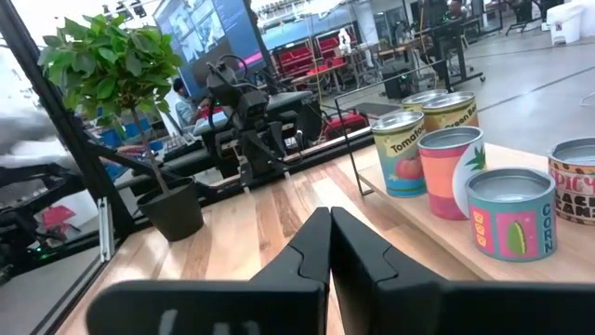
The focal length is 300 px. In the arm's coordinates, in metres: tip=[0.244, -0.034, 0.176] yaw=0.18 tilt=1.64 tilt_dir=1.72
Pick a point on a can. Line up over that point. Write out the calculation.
Can: at (509, 192)
Where the gripper would land: below the picture
Error right in the picture ≈ 0.145 m
Error up in the picture ≈ 0.140 m
Picture right, in the arm's axes = (cos(yaw), sin(yaw)) = (cos(0.18), sin(0.18)) = (0.984, 0.179)
Picture up, in the arm's axes = (-sin(yaw), cos(yaw)) = (-0.179, 0.984)
Move = error right × picture right + error up × picture up = 0.145 × (0.984, 0.179) + 0.140 × (-0.179, 0.984) = (0.118, 0.164) m
Target = tip + move = (0.244, -0.034) + (0.118, 0.164) = (0.362, 0.130) m
Distance to move = √(0.118² + 0.164²) = 0.202 m
Already lined up (within 0.02 m)? 0.202 ≥ 0.02, so no
